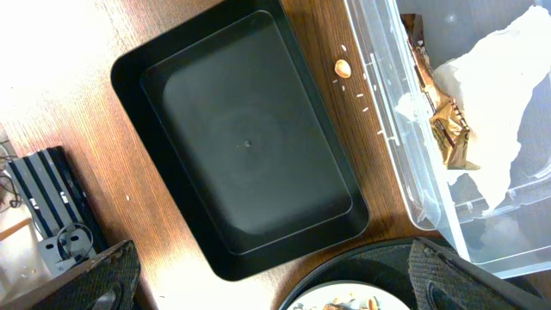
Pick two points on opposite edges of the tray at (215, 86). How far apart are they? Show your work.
Real span ≈ 27.4 cm
Edges: (186, 21), (288, 259)
Span in the image = √((288 − 186)² + (259 − 21)²) = 259 px
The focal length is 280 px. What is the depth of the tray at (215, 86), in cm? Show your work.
Depth = focal length × real span ÷ span in the image = 280 × 27.4 ÷ 259 = 29.6 cm
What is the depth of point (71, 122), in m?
0.334
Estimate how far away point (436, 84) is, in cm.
27.0
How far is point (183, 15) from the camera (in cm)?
30.4
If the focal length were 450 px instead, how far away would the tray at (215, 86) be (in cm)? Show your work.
Depth = focal length × real span ÷ span in the image = 450 × 27.4 ÷ 259 = 47.6 cm
